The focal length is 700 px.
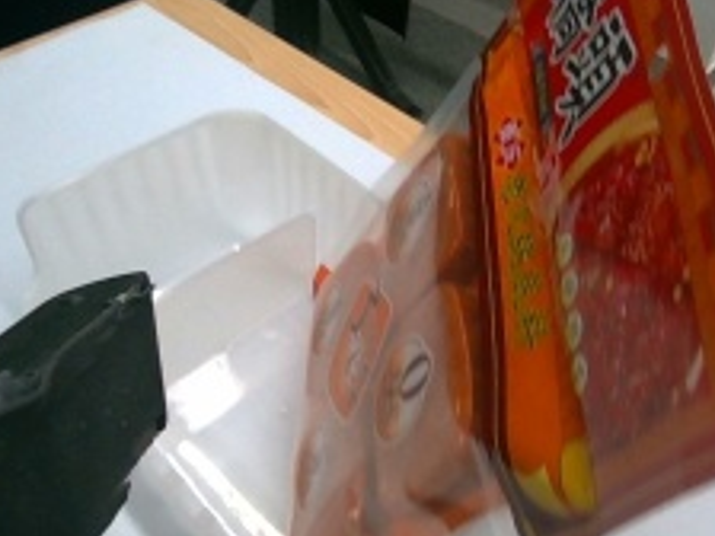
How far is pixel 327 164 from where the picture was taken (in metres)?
0.34

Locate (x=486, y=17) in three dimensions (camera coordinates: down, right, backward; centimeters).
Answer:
(-66.3, 34.4, -179.7)

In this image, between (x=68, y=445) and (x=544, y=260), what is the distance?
5.28 inches

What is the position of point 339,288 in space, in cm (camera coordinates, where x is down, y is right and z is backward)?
(0.9, -0.7, -31.2)

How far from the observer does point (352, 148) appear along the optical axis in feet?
1.60

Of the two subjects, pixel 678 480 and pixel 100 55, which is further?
pixel 100 55

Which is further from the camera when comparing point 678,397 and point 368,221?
point 368,221

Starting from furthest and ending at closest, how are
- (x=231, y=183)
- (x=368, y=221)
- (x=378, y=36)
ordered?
1. (x=378, y=36)
2. (x=231, y=183)
3. (x=368, y=221)

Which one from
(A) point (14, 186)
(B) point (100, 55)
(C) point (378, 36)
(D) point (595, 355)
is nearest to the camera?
(D) point (595, 355)

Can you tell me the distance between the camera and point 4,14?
45.51 inches

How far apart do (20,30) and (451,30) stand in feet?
3.33

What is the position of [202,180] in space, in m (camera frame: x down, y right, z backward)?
(-0.048, -0.082, -0.384)

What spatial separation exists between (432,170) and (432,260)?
39mm

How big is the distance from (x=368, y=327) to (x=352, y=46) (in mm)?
1341

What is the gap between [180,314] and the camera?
0.34 metres

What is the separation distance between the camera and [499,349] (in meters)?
0.18

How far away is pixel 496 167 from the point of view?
0.712ft

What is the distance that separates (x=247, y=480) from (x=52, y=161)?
266 millimetres

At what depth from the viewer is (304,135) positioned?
0.50m

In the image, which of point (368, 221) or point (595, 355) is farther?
point (368, 221)

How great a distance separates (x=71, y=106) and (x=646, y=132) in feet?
1.50

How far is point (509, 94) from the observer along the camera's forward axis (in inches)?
8.91

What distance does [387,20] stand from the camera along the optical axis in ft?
4.77
